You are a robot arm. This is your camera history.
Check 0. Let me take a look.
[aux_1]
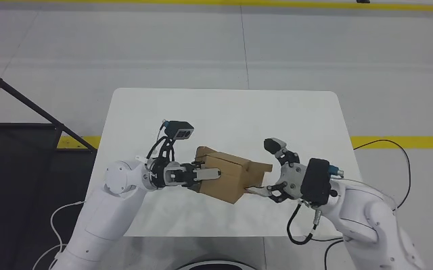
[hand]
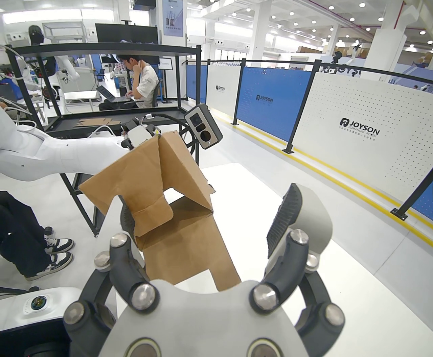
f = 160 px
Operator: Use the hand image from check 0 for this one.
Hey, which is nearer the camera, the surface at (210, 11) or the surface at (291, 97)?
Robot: surface at (291, 97)
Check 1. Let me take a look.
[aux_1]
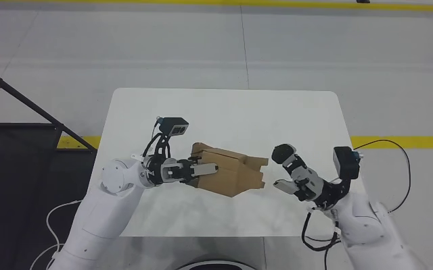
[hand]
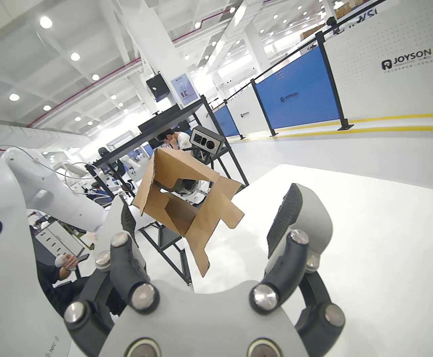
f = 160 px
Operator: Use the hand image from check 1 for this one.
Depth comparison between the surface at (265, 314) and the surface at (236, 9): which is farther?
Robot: surface at (236, 9)
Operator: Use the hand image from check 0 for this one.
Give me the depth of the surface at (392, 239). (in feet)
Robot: 3.6
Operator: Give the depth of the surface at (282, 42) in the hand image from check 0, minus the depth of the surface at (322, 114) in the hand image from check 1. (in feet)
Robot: 11.6
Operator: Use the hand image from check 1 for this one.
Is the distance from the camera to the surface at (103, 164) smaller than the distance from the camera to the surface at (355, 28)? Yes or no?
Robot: Yes
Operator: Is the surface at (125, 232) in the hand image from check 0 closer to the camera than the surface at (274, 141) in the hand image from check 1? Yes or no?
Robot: Yes
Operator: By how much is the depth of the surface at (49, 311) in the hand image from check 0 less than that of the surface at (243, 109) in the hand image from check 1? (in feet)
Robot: 7.5
